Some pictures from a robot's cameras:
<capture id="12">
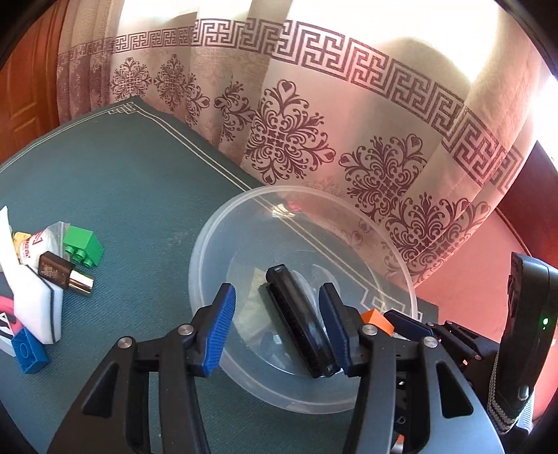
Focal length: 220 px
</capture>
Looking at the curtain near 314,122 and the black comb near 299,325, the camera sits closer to the black comb.
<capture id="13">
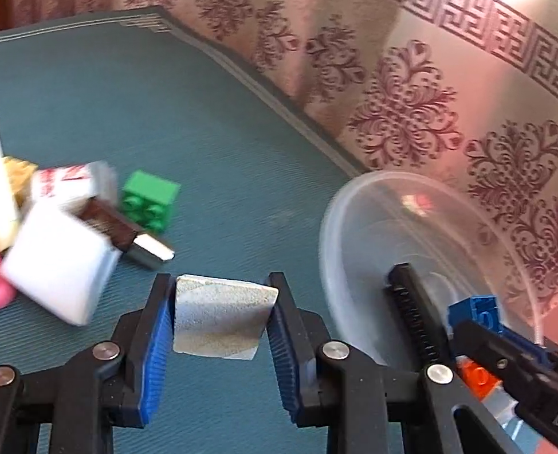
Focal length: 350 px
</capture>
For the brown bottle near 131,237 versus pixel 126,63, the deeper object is pixel 126,63.
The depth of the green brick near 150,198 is 20 centimeters.
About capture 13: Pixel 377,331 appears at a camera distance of 23 centimeters.
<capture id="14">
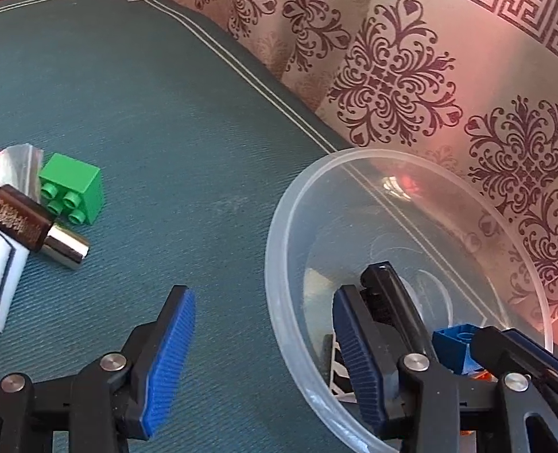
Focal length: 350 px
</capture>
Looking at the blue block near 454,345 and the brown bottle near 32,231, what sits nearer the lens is the brown bottle.
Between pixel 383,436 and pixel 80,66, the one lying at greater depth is pixel 80,66.
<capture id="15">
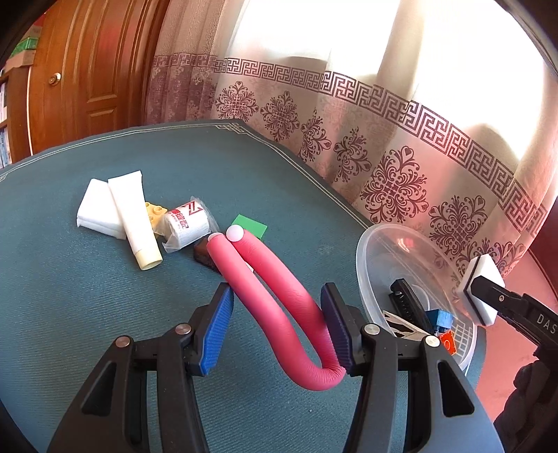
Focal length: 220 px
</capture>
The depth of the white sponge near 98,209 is 15 centimeters.
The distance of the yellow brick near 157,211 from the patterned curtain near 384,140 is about 35 centimeters.
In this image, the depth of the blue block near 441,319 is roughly 17 centimeters.
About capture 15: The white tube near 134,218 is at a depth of 16 centimeters.
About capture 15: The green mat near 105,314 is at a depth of 12 centimeters.
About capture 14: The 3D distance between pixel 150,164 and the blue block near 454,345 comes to 22 centimeters.
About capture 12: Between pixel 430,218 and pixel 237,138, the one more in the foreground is pixel 430,218.
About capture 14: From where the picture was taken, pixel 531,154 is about 23 centimeters away.
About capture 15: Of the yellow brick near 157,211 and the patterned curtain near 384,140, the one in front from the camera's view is the yellow brick.
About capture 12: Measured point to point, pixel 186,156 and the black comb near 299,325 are 27 centimeters apart.
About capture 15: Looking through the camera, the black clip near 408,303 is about 19 centimeters away.
